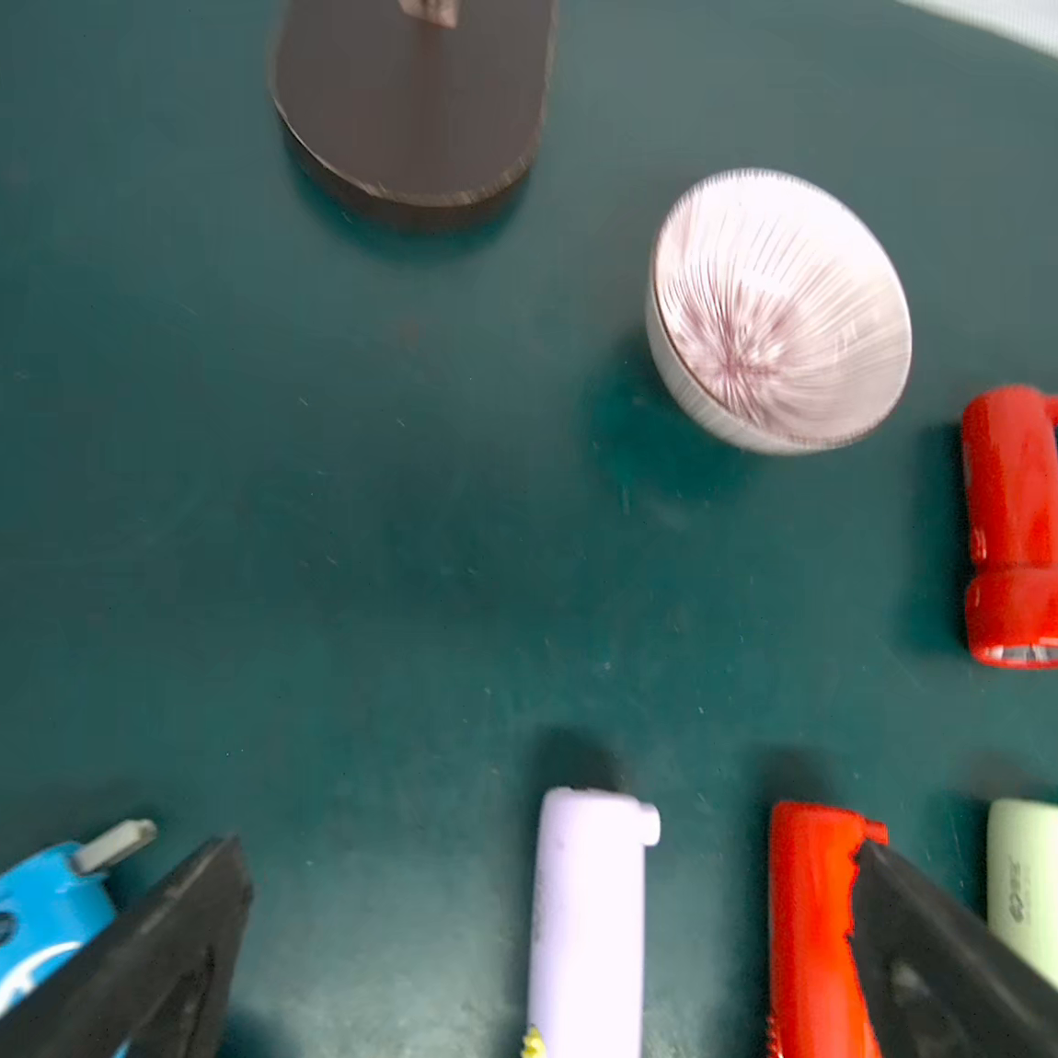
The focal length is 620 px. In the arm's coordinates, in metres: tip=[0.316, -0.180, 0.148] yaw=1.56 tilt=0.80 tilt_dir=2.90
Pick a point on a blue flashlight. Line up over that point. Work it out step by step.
Blue flashlight: pixel (10, 937)
Going straight down, the gripper lands at: (460, 799)
Gap right in the picture ≈ -0.120 m
Gap up in the picture ≈ -0.027 m
Picture right, in the arm's axes = (cos(yaw), sin(yaw)) = (cos(1.56), sin(1.56)) = (0.011, 1.000)
Picture up, in the arm's axes = (-sin(yaw), cos(yaw)) = (-1.000, 0.011)
Move = gap right × picture right + gap up × picture up = -0.120 × (0.011, 1.000) + (-0.027) × (-1.000, 0.011) = (0.026, -0.120) m
Goal = tip + move = (0.316, -0.180) + (0.026, -0.120) = (0.342, -0.300) m
Distance to move = √(0.026² + (-0.120)²) = 0.123 m
Lined up before the move (within 0.02 m)? 0.123 ≥ 0.02, so no
